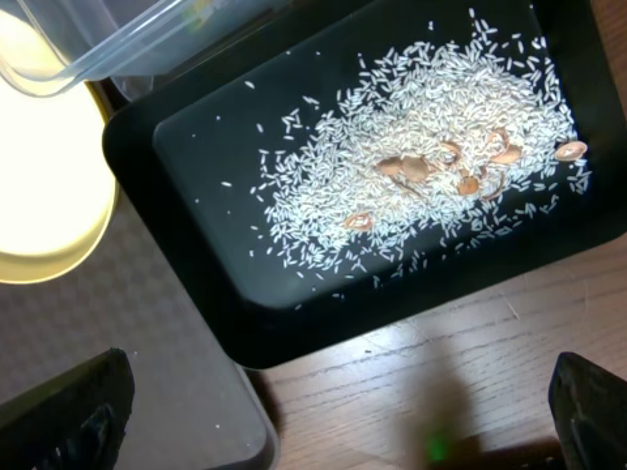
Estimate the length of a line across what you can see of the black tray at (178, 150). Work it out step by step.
Physical size ≈ 27.2 cm
Opposite edges: (153, 236), (607, 66)
Size in pixels = √((607 − 153)² + (236 − 66)²) = 485 px
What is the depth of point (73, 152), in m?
0.290
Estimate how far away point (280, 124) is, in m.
0.272
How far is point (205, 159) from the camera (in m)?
0.284
